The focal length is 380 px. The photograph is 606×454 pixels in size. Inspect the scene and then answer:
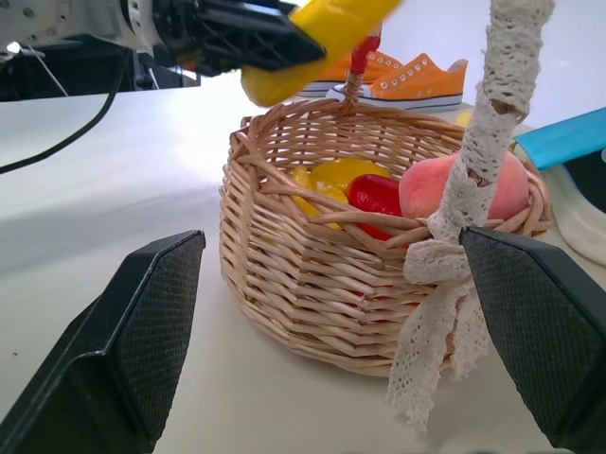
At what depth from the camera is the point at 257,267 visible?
0.199 meters

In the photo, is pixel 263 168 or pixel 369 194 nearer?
pixel 263 168

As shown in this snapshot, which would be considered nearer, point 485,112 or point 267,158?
point 485,112

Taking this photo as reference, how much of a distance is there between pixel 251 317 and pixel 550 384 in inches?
6.78

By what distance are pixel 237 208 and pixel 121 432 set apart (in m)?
0.153

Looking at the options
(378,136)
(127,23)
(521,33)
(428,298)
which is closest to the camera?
(521,33)

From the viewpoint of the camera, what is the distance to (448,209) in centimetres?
14.0

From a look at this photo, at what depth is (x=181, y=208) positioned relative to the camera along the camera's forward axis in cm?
35.9

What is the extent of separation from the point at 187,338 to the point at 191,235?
2.6 cm

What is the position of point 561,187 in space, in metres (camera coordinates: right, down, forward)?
(0.244, -0.036, 0.339)

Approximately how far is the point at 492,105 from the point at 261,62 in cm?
13.5

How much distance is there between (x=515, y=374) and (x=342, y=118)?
0.263 metres

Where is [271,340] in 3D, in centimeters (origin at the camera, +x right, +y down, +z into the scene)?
(-1.7, 7.1, 23.4)

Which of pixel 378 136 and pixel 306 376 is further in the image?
pixel 378 136

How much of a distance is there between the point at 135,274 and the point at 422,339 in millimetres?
138

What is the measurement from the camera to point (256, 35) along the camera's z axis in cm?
19.7

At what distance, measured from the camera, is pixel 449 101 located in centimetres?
68.7

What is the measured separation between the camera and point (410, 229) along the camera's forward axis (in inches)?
6.10

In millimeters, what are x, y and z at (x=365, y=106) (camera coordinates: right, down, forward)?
(55, -98, 304)

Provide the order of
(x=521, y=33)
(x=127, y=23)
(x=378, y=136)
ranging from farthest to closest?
1. (x=378, y=136)
2. (x=127, y=23)
3. (x=521, y=33)

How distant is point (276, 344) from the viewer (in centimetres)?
23.1

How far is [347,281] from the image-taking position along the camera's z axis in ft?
0.563

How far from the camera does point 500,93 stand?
122 mm
